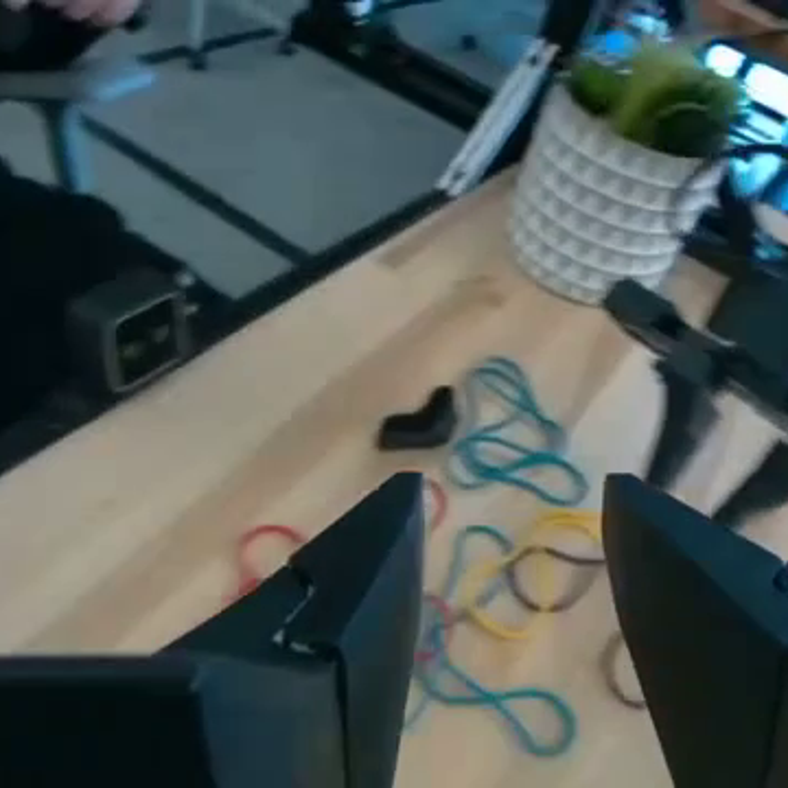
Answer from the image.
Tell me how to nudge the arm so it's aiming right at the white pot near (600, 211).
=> The gripper is lined up with the white pot once it moves 8.0 cm to the right and 0.0 cm up.
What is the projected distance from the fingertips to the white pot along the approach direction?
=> The approach-axis offset between the TCP and the white pot is 38.7 cm.
